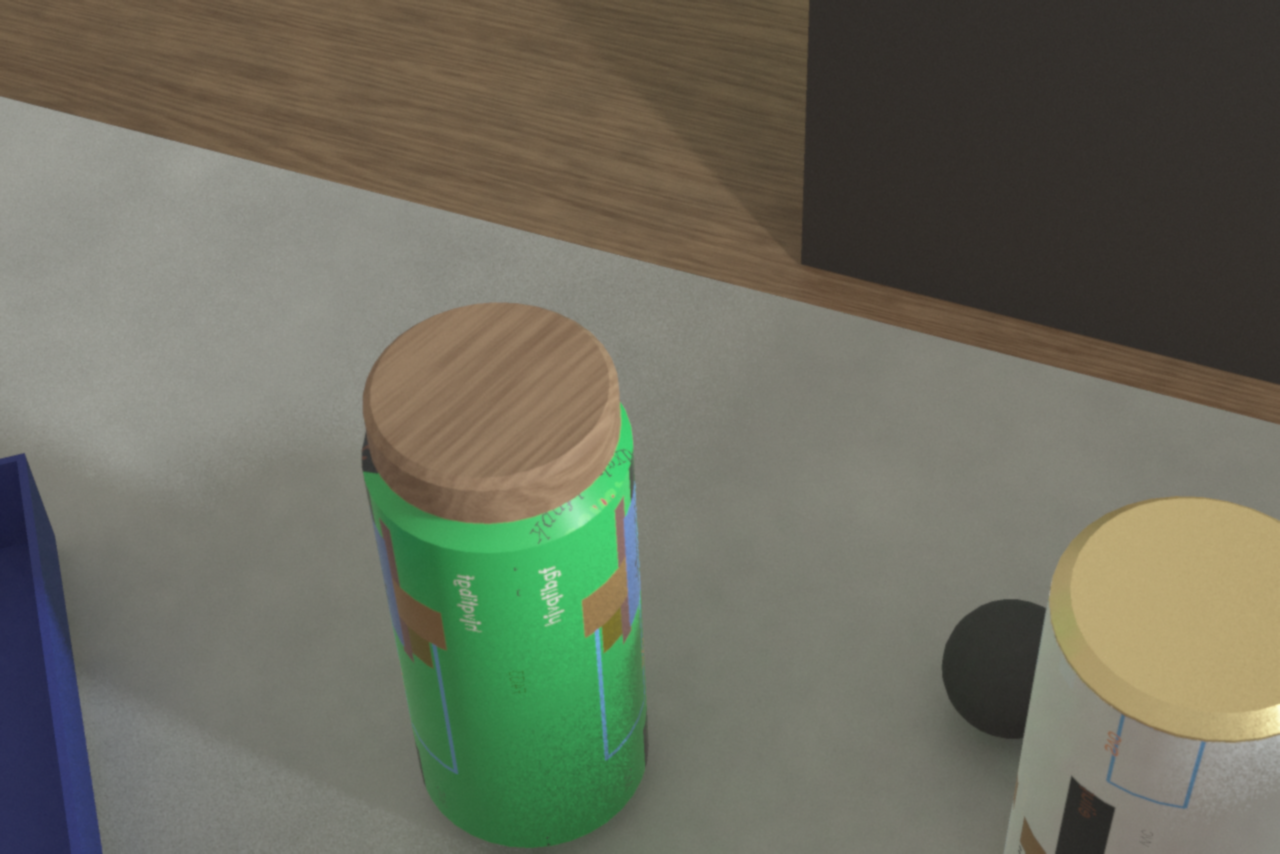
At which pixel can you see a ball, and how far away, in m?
[994,665], 0.567 m

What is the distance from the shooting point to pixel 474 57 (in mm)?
2135

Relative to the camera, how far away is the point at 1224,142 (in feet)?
5.421

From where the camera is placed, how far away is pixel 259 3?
2205mm

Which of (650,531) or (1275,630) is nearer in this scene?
(1275,630)

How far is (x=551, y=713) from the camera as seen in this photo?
0.524 m

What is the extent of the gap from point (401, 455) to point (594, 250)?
0.877 ft

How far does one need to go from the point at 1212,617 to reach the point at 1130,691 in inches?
1.06

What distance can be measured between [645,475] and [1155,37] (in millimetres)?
1067

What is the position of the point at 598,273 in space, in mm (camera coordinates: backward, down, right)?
(-718, -51, -14)

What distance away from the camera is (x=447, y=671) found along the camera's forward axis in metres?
0.515

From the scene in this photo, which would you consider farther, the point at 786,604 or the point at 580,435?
the point at 786,604

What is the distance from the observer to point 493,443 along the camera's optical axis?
47.0 centimetres

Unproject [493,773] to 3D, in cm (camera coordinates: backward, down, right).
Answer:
(-54.2, 8.6, -3.6)

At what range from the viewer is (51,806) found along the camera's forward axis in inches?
22.83

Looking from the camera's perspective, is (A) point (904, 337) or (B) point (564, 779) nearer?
(B) point (564, 779)

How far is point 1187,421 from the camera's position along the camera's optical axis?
666 mm

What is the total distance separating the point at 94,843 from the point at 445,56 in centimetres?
164.7
